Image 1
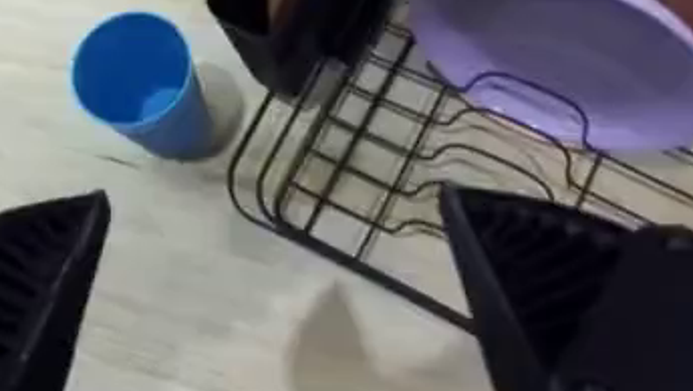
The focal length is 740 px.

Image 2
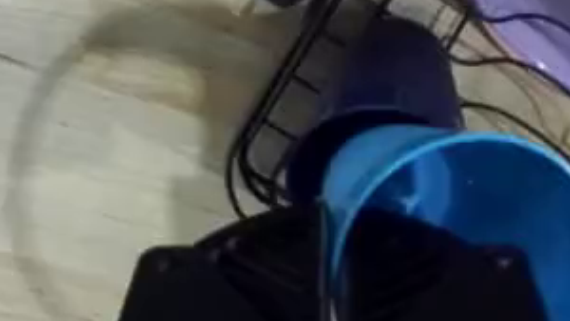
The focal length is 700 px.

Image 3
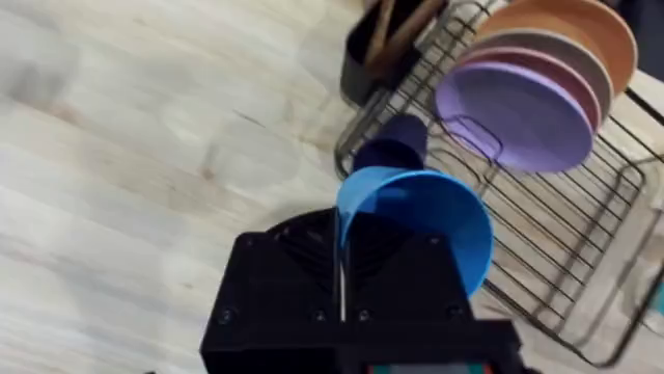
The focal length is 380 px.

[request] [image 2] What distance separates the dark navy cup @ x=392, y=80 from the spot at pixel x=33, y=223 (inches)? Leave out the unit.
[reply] 7.5
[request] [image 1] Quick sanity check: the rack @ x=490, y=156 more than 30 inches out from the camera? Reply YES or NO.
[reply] NO
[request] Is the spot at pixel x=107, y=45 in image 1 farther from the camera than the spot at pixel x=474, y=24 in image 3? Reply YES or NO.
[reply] NO
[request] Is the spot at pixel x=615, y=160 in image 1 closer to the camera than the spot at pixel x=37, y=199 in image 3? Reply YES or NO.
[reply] NO
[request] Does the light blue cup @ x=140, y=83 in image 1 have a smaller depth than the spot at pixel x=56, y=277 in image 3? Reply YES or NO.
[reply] NO
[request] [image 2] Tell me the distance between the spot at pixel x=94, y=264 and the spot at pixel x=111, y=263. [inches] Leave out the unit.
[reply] 0.3
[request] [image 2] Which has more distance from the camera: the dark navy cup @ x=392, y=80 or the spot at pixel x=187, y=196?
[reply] spot at pixel x=187, y=196
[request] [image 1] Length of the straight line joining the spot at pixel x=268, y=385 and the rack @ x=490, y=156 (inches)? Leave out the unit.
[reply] 8.4
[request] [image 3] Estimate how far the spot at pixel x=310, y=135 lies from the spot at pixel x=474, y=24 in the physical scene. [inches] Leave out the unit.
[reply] 11.2
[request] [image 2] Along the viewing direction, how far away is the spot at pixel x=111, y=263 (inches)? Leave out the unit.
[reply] 14.2
